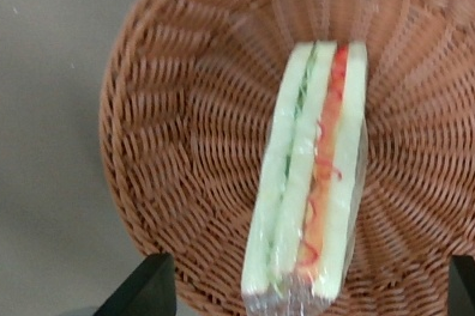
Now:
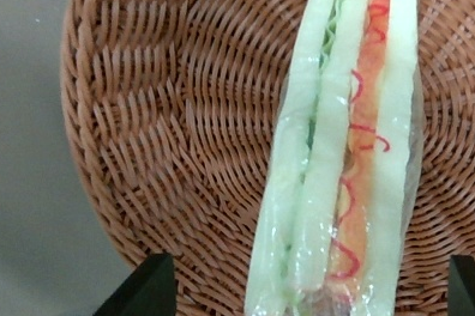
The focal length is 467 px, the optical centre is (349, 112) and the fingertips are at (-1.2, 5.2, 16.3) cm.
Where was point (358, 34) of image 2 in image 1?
[322, 93]
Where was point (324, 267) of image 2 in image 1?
[294, 258]
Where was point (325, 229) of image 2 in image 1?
[296, 233]
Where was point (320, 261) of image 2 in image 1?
[292, 254]
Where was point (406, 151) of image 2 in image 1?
[352, 180]
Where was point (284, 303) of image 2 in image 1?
[268, 281]
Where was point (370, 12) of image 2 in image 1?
[331, 77]
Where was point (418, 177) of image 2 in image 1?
[360, 198]
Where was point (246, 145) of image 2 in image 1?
[237, 167]
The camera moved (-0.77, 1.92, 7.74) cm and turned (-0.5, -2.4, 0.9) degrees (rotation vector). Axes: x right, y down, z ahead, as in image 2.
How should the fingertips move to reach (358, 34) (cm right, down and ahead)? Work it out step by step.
Match in image 1: (322, 93)
Lens distortion: small
Corrected for the turn = (322, 93) rotated by (0.5, 2.4, -0.9) degrees = (341, 89)
Disparity in y = 89 − 34 = 55 px
Pixels from centre = 89 − 112 = -23 px
Depth = (focal length × move down − pixels from centre × move ahead) / disparity = (467 × 1.92 − (-23) × 7.74) / 55 = (896.64 − (-178.02)) / 55 = 1074.66 / 55 = 19.5 cm
Right of the camera = (x − centre x) × depth / focal length = (358 − 349) × 19.5 / 467 = 0.4 cm
Down from the camera = (y − centre y) × depth / focal length = (34 − 112) × 19.5 / 467 = -3.3 cm
From the fingertips = (right, down, depth) − fingertips = (0.4, -3.3, 19.5) − (-1.2, 5.2, 16.3) = (1.6, -8.5, 3.2) cm
Would the fingertips close on that exact spot? no
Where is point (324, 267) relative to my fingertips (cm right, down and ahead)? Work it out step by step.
Match in image 1: (294, 258)
Lens distortion: small
Corrected for the turn = (294, 258) rotated by (0.5, 2.4, -0.9) degrees = (316, 254)
Disparity in y = 254 − 267 = -13 px
Pixels from centre = 254 − 112 = 142 px
Depth = (focal length × move down − pixels from centre × move ahead) / disparity = (467 × 1.92 − 142 × 7.74) / (-13) = (896.64 − 1099.08) / (-13) = -202.44 / (-13) = 15.6 cm
Right of the camera = (x − centre x) × depth / focal length = (324 − 349) × 15.6 / 467 = -0.8 cm
Down from the camera = (y − centre y) × depth / focal length = (267 − 112) × 15.6 / 467 = 5.2 cm
From the fingertips = (right, down, depth) − fingertips = (-0.8, 5.2, 15.6) − (-1.2, 5.2, 16.3) = (0.4, 0.0, -0.7) cm
Would the fingertips close on that exact spot? yes
